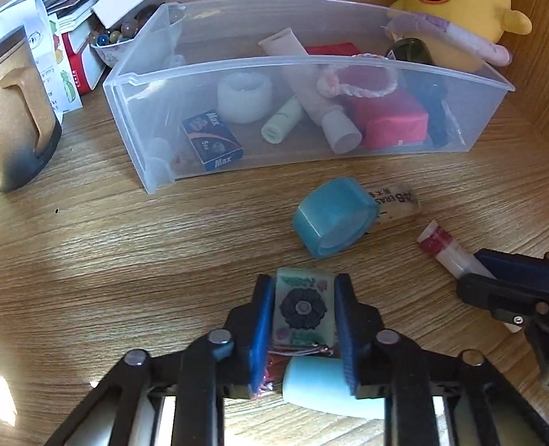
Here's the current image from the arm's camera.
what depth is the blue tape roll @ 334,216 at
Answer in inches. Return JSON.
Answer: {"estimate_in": 4.7}
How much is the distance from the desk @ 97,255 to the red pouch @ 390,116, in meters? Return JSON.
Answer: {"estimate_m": 0.192}
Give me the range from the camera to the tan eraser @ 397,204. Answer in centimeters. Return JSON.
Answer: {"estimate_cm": 15.0}
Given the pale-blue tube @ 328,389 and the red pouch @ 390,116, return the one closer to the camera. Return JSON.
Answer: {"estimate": "pale-blue tube"}
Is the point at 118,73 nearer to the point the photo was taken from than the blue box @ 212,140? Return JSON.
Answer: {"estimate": true}
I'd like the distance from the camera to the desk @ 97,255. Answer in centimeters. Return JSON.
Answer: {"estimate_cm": 14.0}
